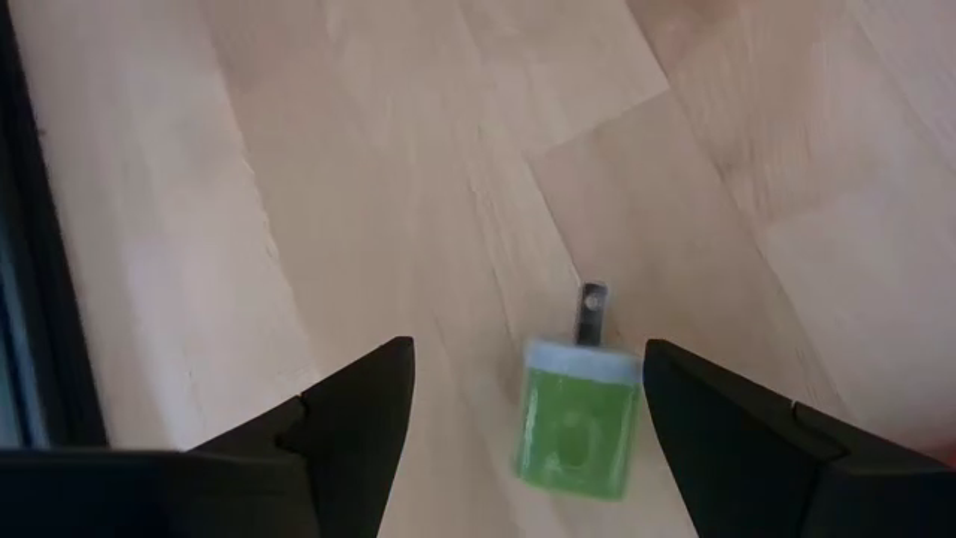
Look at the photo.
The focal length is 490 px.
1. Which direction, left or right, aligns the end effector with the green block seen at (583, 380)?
right
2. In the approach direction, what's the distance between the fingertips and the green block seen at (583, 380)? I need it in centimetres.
approx. 1.1cm
